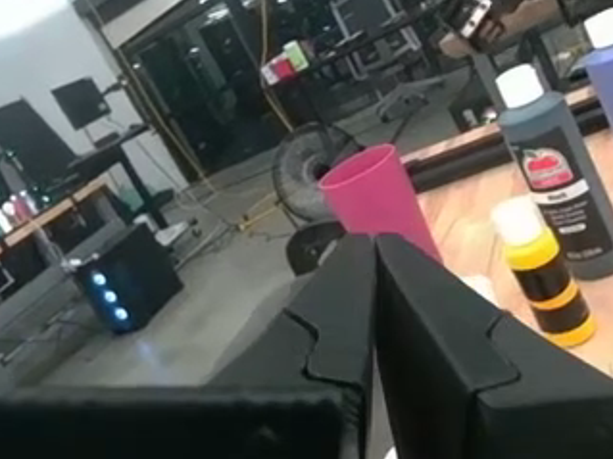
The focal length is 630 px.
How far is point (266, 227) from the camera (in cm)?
404.9
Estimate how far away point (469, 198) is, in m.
0.720
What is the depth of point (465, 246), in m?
0.609
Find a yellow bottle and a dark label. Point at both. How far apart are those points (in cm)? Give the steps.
Yellow bottle: at (533, 246), depth ~ 39.8 cm
Dark label: at (558, 183), depth ~ 43.8 cm
Gap in the image plane ~ 4.9 cm
Depth gap = 43.8 - 39.8 = 4.0 cm
Straight-line distance = sqrt(gap in the image plane**2 + depth gap**2) = sqrt(4.9**2 + 4.0**2) = 6.3 cm
